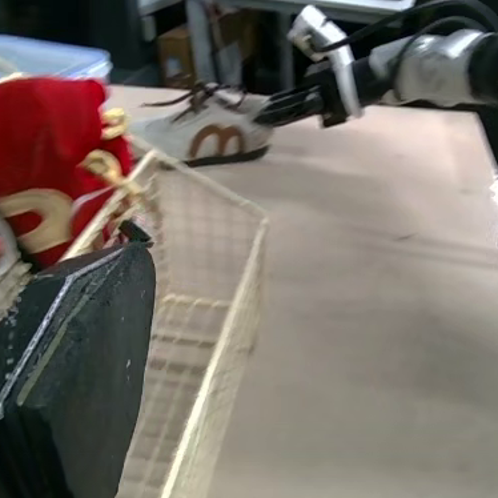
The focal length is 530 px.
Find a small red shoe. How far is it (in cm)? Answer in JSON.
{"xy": [31, 144], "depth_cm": 22.1}
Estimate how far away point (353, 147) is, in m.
0.61
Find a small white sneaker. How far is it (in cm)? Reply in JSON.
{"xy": [215, 131], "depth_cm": 54.8}
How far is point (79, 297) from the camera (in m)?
0.07
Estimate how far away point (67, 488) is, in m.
0.06
